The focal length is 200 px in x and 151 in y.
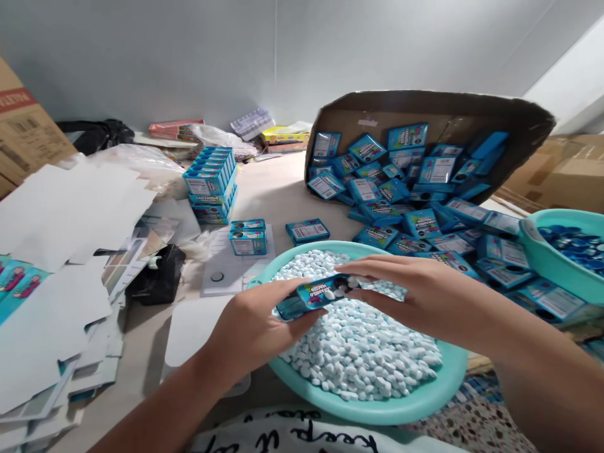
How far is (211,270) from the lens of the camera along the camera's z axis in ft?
1.45

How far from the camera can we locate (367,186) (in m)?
0.62

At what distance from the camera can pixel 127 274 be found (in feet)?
1.12

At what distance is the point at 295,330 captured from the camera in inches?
8.11

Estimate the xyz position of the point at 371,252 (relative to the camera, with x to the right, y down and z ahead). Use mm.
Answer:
(142, 72, 441)

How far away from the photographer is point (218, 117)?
48.82 inches

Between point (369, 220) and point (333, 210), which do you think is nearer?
point (369, 220)

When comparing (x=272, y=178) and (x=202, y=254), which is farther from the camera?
(x=272, y=178)

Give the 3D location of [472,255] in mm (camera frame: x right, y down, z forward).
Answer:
(409, 95, 541)

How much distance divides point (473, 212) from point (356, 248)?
1.352 feet

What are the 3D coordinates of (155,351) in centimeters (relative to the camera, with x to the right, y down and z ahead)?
(-25.6, 28.9, 31.9)

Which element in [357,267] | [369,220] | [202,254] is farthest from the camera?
[369,220]

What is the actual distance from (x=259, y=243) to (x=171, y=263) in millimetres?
194

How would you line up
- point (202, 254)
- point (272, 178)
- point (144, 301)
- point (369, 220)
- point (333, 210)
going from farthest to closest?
point (272, 178), point (333, 210), point (369, 220), point (202, 254), point (144, 301)

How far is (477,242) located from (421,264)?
0.52 metres

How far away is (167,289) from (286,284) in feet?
1.00

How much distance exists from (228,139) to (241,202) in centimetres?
36.4

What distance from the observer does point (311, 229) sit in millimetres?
531

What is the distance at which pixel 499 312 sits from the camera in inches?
6.02

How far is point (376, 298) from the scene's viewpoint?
0.20m

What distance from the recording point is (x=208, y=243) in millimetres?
497

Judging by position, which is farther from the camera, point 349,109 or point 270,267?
point 349,109

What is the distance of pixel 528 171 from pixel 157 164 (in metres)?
1.72
